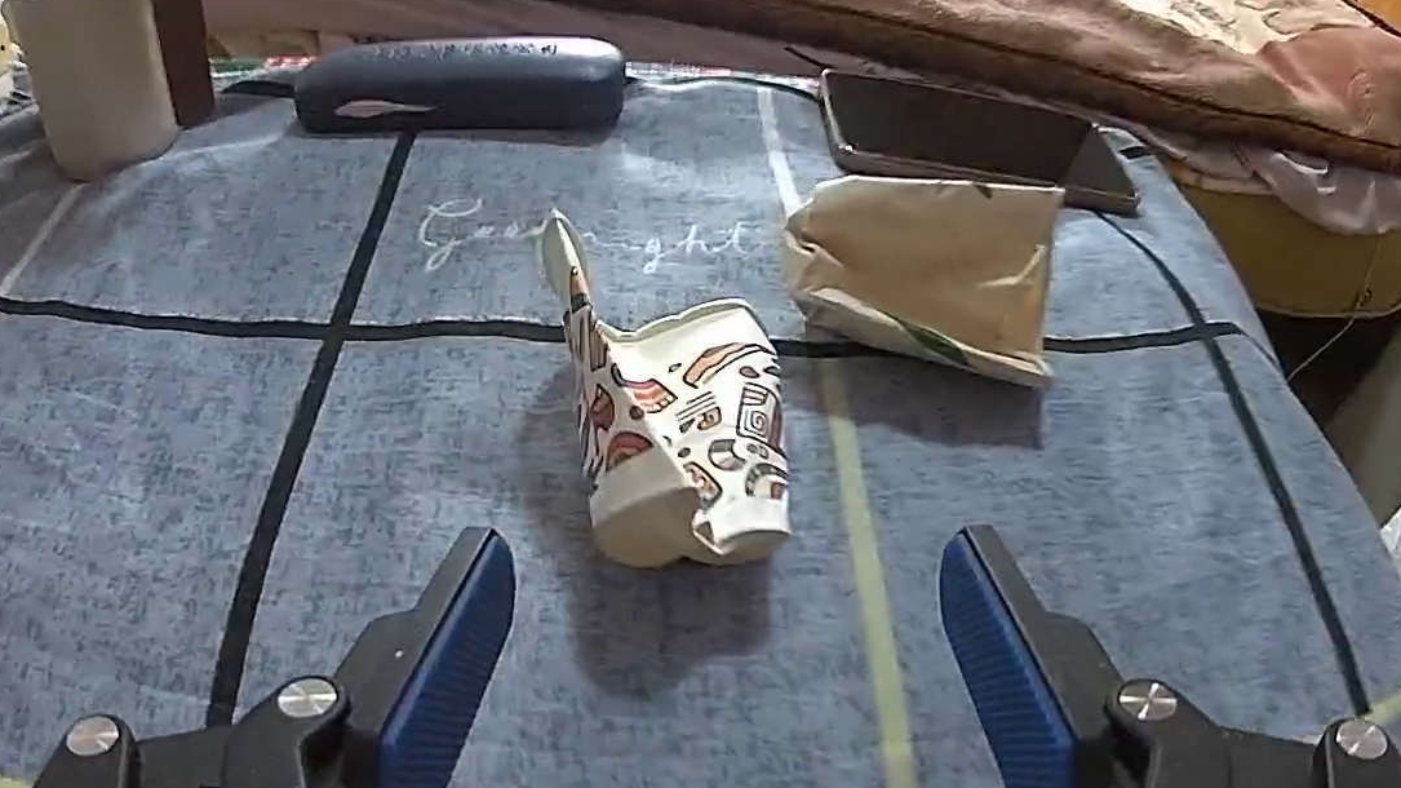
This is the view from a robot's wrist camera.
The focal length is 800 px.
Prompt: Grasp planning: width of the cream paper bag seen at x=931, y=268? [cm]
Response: 5.4 cm

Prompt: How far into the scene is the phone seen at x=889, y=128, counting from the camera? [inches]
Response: 13.7 in, roughly.

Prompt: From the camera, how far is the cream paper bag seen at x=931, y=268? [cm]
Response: The cream paper bag seen at x=931, y=268 sits about 24.0 cm away.

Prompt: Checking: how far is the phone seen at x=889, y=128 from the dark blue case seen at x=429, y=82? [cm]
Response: About 20.2 cm.

